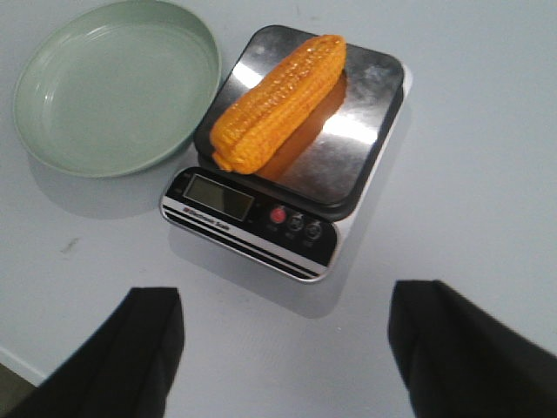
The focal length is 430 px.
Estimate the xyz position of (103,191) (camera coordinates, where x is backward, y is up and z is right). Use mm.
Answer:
(-379, 7, -152)

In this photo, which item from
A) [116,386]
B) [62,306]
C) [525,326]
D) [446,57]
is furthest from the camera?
[446,57]

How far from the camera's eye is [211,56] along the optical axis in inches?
15.75

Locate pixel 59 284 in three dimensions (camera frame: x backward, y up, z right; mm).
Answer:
(-352, -70, -176)

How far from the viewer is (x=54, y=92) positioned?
1.368ft

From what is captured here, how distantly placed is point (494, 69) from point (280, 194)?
22.1 cm

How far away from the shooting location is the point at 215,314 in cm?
32.4

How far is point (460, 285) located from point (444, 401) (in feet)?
0.813

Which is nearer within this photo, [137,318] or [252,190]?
[137,318]

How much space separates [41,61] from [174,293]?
408mm

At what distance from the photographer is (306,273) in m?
0.302

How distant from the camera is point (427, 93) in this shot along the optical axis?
14.68 inches

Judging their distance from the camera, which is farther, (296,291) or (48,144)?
(48,144)

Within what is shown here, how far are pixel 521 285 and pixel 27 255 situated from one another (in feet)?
1.272

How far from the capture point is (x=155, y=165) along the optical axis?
0.382 meters

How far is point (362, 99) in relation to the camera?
336mm

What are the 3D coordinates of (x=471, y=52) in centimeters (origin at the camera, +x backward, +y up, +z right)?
(-38.4, 13.0, 17.4)

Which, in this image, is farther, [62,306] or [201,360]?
[62,306]

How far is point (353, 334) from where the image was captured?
0.304 meters

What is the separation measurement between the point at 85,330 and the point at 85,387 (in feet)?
0.965

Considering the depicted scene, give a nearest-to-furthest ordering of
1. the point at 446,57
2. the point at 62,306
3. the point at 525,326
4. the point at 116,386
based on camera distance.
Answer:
the point at 116,386 < the point at 525,326 < the point at 62,306 < the point at 446,57

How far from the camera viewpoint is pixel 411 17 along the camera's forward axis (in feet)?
1.343

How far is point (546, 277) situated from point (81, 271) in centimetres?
35.2
